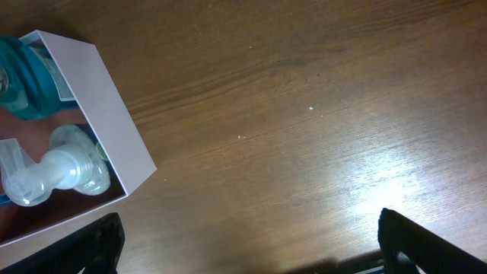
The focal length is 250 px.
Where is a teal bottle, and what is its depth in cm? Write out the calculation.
Location: (36, 95)
Opposite edges: (38, 48), (38, 118)
Apparent size = 118 - 48 = 70 px
True size ~ 6.8 cm
Distance = focal length * true size / apparent size = 250 * 6.8 / 70 = 24.3 cm
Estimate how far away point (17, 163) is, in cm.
19.5
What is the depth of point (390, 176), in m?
0.360
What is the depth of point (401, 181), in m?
0.361
